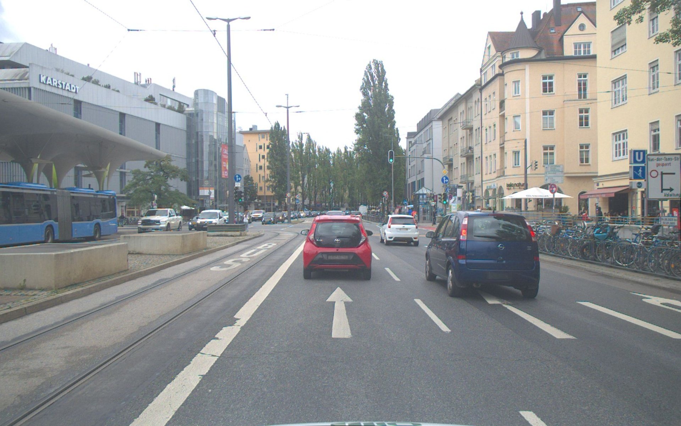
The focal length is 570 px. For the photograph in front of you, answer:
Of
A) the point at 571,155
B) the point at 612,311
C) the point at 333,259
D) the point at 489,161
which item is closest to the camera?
the point at 612,311

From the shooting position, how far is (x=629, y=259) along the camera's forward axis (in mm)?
15731

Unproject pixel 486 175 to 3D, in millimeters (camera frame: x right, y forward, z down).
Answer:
(18897, 77163, -4398)

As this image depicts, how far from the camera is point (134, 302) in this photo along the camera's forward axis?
9.86 meters

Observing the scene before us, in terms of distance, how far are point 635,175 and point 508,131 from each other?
36806 millimetres

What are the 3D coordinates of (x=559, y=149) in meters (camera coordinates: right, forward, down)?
(23.83, 63.91, -6.33)

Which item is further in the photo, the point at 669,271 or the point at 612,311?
the point at 669,271

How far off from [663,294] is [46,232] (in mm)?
27862

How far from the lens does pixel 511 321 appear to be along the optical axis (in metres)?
8.39

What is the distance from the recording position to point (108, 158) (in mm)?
47544

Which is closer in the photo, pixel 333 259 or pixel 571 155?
pixel 333 259

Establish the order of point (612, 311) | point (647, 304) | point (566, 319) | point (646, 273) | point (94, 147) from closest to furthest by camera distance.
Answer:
point (566, 319), point (612, 311), point (647, 304), point (646, 273), point (94, 147)

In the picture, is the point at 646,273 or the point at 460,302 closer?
the point at 460,302

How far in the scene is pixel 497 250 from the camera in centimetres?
1009

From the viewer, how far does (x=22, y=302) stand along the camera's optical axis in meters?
9.16

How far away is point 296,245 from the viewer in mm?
26940

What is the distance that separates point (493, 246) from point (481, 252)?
0.81ft

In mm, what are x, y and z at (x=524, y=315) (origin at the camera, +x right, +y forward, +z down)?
(2786, 8923, 1572)

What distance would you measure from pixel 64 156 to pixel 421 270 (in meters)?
41.4

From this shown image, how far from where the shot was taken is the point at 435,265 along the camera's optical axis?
12.9m

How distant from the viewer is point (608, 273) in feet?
50.4

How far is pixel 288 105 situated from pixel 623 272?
62.4 metres

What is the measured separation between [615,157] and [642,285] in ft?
106
